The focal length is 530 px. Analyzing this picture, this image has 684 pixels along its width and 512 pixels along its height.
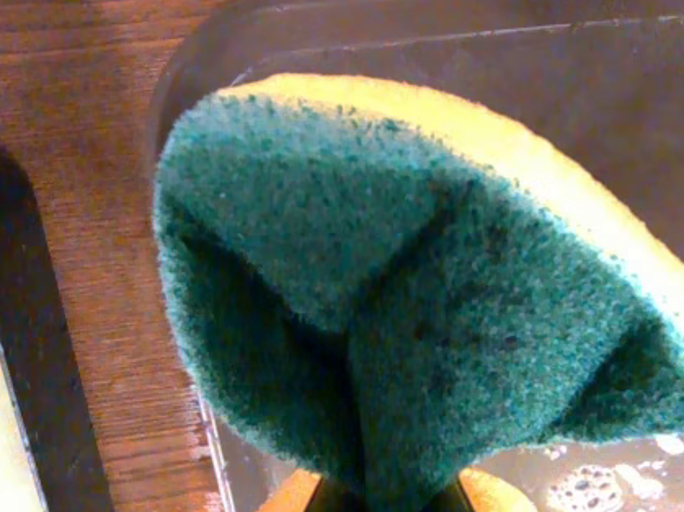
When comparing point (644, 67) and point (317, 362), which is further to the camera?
point (644, 67)

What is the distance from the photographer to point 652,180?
0.170 metres

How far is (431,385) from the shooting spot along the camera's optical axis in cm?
6.6

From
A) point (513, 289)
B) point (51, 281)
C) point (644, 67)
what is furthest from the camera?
point (51, 281)

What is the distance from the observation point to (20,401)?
0.164 metres

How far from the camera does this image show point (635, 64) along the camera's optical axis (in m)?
0.161

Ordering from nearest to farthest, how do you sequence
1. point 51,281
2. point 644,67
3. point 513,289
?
point 513,289 → point 644,67 → point 51,281

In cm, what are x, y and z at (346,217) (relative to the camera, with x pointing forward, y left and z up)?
(6.3, -0.1, 0.4)

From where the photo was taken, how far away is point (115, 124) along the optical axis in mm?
181

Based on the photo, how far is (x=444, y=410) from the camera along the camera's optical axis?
67 mm

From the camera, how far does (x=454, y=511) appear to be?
62 mm

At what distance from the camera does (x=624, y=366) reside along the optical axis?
6.5 cm

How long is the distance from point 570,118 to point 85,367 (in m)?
0.194

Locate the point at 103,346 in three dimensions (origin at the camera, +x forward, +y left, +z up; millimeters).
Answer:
(203, 87, -33)

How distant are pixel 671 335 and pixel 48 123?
0.190 meters

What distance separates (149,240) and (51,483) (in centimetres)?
8.4

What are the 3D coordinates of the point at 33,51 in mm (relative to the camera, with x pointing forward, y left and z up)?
(177, 96, 64)

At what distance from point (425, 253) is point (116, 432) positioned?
0.192 metres

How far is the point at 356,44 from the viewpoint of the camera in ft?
0.547

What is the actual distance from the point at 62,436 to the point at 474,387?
17.2cm

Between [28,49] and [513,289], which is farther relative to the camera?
[28,49]

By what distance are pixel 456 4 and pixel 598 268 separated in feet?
0.421
